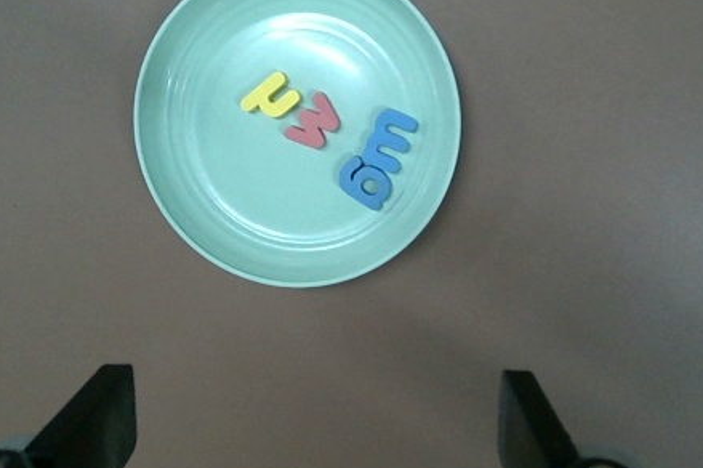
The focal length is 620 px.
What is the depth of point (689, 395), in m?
0.388
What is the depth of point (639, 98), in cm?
37.4
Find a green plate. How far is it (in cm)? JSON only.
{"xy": [242, 207], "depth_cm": 40.1}
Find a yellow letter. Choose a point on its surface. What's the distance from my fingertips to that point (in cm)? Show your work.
Where the fingertips would meet: pixel (318, 400), depth ≈ 16.4 cm
Yellow letter: pixel (271, 95), depth ≈ 39.0 cm
Forward = object depth - fingertip depth = 39.0 - 16.4 = 22.6 cm
Right of the fingertips ≈ -4.4 cm
Down from the fingertips ≈ -10.6 cm
Total distance = √(forward² + right² + down²) = √(22.6² + (-4.4)² + (-10.6)²) = 25.3 cm
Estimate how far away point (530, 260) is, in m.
0.390
